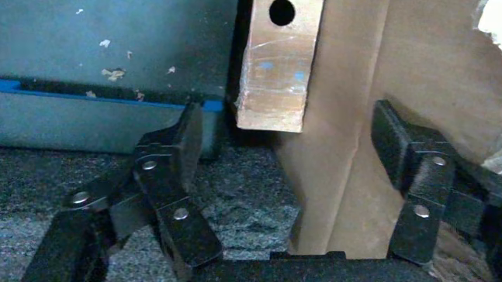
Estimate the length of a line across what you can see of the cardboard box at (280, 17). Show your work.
True span ≈ 4.2 cm
Edges: (251, 14), (320, 23)
Span in the image = √((320 - 251)² + (23 - 14)²) = 70 px
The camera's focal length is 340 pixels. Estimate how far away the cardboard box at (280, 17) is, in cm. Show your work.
Distance from the camera = focal length · true span / span in the image = 340 · 4.2 / 70 = 20.4 cm
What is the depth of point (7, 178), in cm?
18.6
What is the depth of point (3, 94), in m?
0.203
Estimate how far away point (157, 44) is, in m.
0.224
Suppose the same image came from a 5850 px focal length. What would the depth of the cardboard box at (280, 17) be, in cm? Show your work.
Distance from the camera = focal length · true span / span in the image = 5850 · 4.2 / 70 = 351.0 cm
